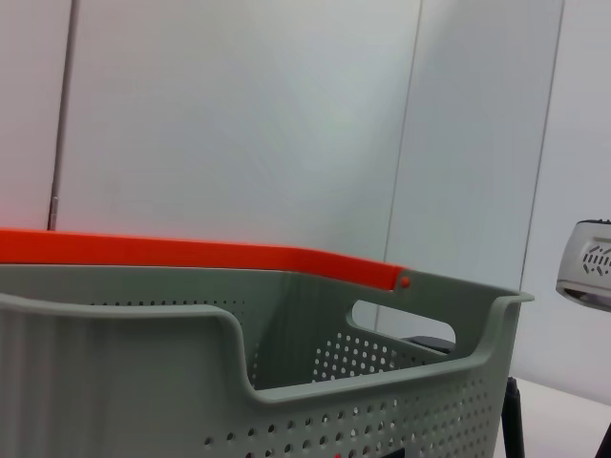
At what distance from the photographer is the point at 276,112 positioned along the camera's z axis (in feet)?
1.848

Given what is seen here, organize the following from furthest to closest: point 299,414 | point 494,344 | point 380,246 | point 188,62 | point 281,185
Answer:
point 380,246 → point 281,185 → point 188,62 → point 494,344 → point 299,414

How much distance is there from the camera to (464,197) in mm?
816

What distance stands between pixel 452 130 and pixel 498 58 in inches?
5.89

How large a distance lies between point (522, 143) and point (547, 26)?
0.189 metres

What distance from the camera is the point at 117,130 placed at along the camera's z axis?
45.7 cm

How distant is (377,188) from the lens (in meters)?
0.683

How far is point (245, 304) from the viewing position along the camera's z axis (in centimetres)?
53.8

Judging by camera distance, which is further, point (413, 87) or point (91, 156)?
point (413, 87)

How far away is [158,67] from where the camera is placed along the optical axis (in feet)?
1.553

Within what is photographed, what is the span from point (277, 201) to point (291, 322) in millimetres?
121

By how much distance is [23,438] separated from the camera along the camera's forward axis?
0.193m

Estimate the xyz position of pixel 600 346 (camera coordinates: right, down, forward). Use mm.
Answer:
(451, 171, 879)

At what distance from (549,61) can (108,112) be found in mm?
753

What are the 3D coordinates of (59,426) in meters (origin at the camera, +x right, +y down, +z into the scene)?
(-0.079, 0.064, 0.194)

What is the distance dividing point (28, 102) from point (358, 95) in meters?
0.349

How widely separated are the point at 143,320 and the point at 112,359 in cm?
1.6

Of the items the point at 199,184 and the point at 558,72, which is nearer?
the point at 199,184

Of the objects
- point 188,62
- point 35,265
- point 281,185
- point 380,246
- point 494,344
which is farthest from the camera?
point 380,246

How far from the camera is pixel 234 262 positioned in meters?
0.527

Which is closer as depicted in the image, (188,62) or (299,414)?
(299,414)

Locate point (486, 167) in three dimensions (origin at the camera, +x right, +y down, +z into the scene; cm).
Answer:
(27.0, -9.5, 84.6)

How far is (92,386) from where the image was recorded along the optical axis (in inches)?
7.71
